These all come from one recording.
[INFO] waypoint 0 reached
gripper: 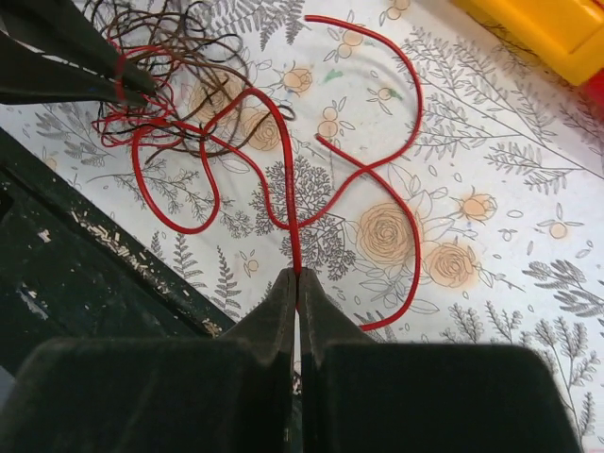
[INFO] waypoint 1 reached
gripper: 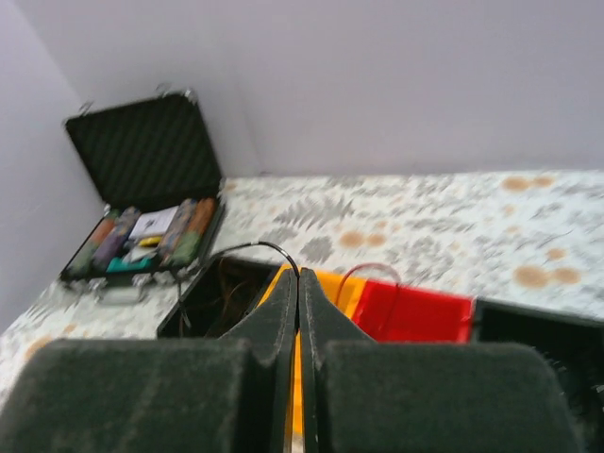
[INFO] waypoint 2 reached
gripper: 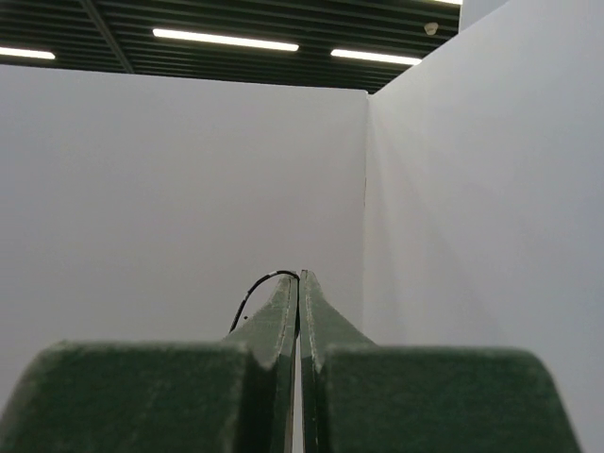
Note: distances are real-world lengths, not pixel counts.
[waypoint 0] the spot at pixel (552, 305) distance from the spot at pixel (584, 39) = 142 mm.
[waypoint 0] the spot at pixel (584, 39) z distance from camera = 179 mm.
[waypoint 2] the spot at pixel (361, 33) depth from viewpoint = 2477 mm.
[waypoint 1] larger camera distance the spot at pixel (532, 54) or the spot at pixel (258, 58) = The spot at pixel (258, 58).
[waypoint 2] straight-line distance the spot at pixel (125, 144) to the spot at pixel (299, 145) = 339 mm.
